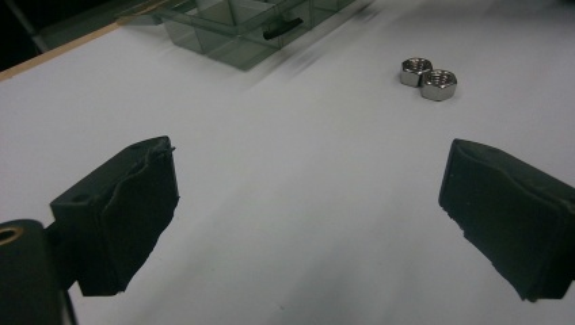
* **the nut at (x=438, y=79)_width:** 2 cm
